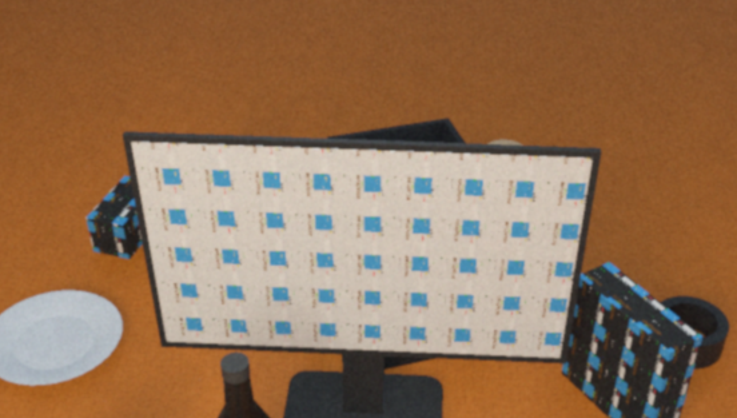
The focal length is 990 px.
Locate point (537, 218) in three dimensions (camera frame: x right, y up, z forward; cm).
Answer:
(19.4, -1.1, 113.7)

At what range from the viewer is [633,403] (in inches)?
51.45

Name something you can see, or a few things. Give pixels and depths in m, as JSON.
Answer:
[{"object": "monitor", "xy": [363, 269], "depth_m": 1.199}, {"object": "box", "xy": [630, 355], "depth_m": 1.280}]

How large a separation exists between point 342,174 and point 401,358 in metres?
0.421

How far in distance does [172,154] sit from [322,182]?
0.556ft

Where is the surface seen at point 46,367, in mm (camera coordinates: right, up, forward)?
(-469, -231, 1448)

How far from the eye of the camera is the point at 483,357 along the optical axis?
1.274 m

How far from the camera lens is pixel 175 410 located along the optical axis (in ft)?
4.545

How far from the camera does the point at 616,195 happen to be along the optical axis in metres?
1.798

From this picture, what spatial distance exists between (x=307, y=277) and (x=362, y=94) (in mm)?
941

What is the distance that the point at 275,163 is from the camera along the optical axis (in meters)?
1.116

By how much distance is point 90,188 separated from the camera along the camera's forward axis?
181.8cm

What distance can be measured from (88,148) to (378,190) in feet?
3.188

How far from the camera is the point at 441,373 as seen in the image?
1.441 metres

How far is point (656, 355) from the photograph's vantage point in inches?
48.58
